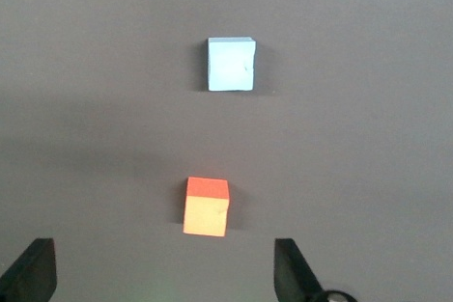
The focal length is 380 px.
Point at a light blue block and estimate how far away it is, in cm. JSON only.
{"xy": [230, 53], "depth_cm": 46.7}
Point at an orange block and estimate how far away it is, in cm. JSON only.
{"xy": [206, 209], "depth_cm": 53.6}
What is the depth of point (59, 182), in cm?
60.3
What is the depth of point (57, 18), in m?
0.527
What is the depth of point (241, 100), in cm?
54.7
